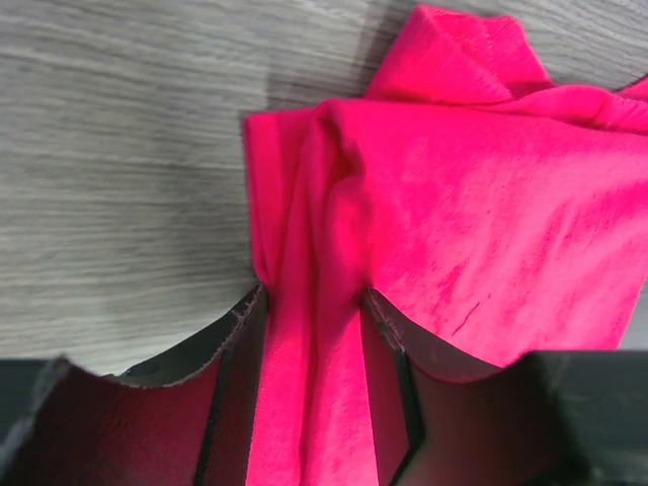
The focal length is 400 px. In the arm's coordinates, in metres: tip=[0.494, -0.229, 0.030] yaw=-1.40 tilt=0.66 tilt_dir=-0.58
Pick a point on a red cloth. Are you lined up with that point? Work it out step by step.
Red cloth: pixel (478, 189)
Where the gripper would land if lowered straight down: (316, 293)
Error right in the image ≈ 0.059 m
Error up in the image ≈ 0.036 m
Image right, in the arm's axes = (cos(yaw), sin(yaw)) = (cos(-1.40), sin(-1.40)) = (0.170, -0.985)
Image up, in the arm's axes = (-sin(yaw), cos(yaw)) = (0.985, 0.170)
Move = error right × image right + error up × image up = 0.059 × (0.170, -0.985) + 0.036 × (0.985, 0.170) = (0.045, -0.052) m
New position = tip + move = (0.494, -0.229) + (0.045, -0.052) = (0.539, -0.281) m
Distance to move = √(0.045² + (-0.052)²) = 0.069 m
Lined up (within 0.02 m)? 0.069 ≥ 0.02, so no
